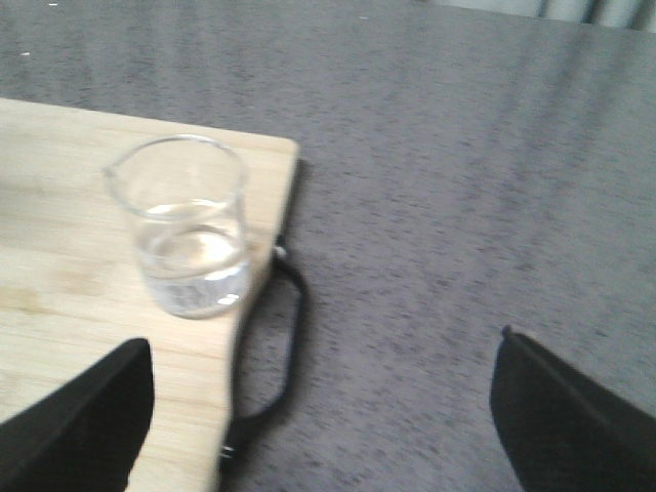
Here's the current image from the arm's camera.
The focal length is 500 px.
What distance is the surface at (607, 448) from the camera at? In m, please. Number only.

0.076

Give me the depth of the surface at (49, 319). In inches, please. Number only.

8.0

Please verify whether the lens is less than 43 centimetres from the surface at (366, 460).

yep

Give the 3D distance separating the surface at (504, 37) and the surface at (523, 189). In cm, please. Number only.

24.8

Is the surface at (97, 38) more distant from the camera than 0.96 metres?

nope

